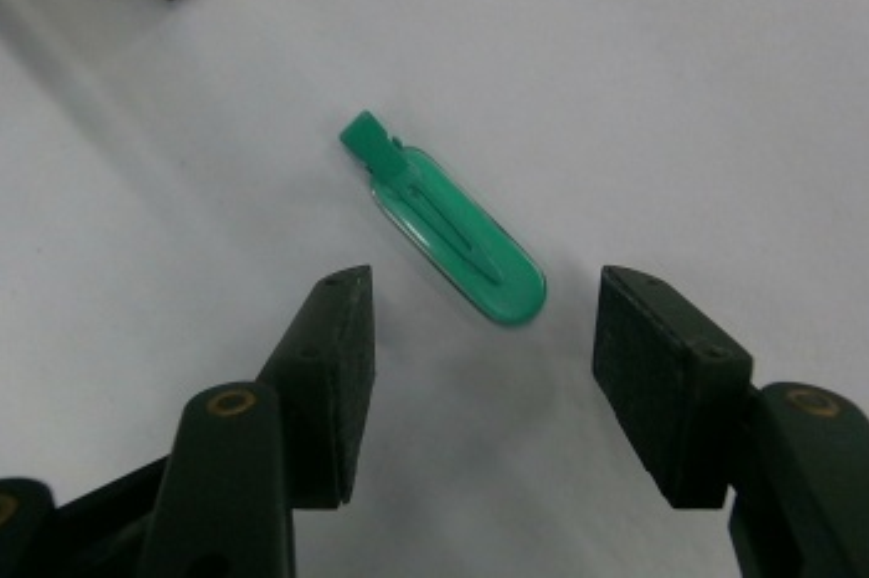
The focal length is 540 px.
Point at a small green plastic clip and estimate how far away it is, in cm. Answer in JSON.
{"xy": [472, 249], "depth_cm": 11.1}
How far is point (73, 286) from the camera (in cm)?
11.7
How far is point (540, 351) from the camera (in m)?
0.115
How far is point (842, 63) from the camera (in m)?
0.112
